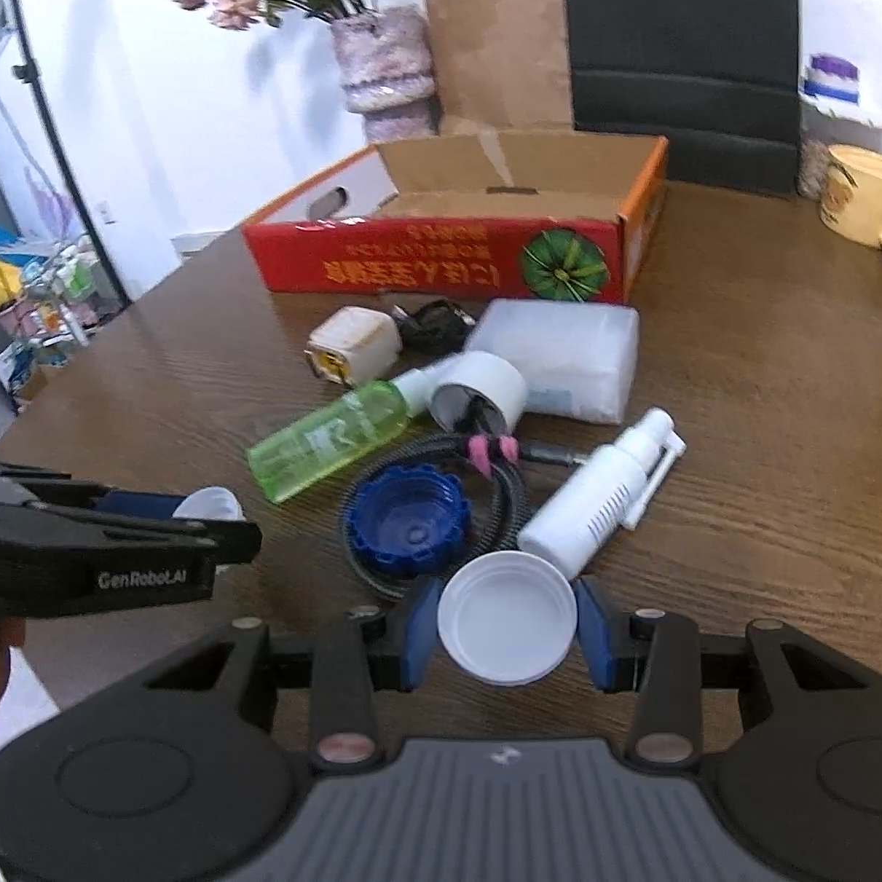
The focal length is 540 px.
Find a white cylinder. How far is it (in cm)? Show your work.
Pixel: (577, 521)
Opposite edges: (559, 488), (612, 533)
Apparent span = sqrt((612 - 559)^2 + (533 - 488)^2) = 70 px
Real span ≈ 3.0 cm
Depth = focal length * real span / apparent span = 540 * 3.0 / 70 = 23.1 cm
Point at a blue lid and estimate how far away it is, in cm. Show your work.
Pixel: (406, 518)
Opposite edges: (347, 523), (470, 518)
Apparent span = sqrt((470 - 347)^2 + (523 - 518)^2) = 123 px
Real span ≈ 5.6 cm
Depth = focal length * real span / apparent span = 540 * 5.6 / 123 = 24.6 cm
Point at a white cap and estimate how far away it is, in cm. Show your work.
Pixel: (475, 373)
Opposite edges: (436, 389), (526, 395)
Apparent span = sqrt((526 - 436)^2 + (395 - 389)^2) = 90 px
Real span ≈ 4.5 cm
Depth = focal length * real span / apparent span = 540 * 4.5 / 90 = 27.0 cm
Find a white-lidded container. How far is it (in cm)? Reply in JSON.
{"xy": [508, 617], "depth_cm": 13.6}
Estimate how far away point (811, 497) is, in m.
0.236
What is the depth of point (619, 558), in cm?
23.0
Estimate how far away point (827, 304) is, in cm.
34.3
